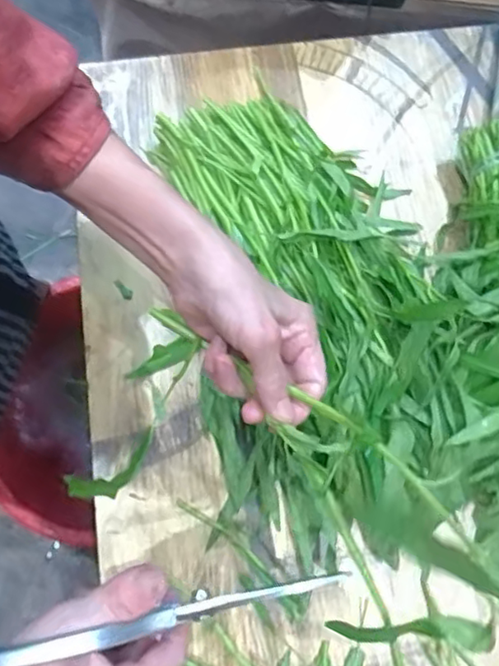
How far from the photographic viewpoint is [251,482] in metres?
0.554

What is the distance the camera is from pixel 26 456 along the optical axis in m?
0.957

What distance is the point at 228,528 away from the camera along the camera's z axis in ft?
1.805

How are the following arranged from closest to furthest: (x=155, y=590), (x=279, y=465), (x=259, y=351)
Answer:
(x=155, y=590), (x=259, y=351), (x=279, y=465)

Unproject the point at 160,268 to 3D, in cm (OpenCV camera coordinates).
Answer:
(-5.7, -4.3, 38.0)

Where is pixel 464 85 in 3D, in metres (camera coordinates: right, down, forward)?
(0.227, -0.268, 0.632)

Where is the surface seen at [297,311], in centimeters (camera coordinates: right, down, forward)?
(2.7, -1.7, 38.2)

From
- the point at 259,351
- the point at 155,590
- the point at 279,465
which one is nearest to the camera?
the point at 155,590

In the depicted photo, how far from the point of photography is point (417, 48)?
0.635 meters

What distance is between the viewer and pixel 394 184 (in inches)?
23.91

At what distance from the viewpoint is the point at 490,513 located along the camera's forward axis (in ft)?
1.820

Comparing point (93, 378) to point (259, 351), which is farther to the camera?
point (93, 378)

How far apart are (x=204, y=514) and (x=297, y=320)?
0.785ft

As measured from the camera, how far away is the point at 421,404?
1.719 feet

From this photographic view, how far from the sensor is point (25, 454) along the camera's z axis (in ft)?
3.146

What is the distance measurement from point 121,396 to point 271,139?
0.897 feet

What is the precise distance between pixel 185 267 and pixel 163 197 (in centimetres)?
4.5

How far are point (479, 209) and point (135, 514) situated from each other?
1.306 feet

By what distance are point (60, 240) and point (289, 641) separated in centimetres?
94.5

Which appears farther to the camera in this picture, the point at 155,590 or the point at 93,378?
the point at 93,378

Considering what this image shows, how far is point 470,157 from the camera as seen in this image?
0.575 meters

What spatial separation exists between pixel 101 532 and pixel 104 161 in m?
0.323
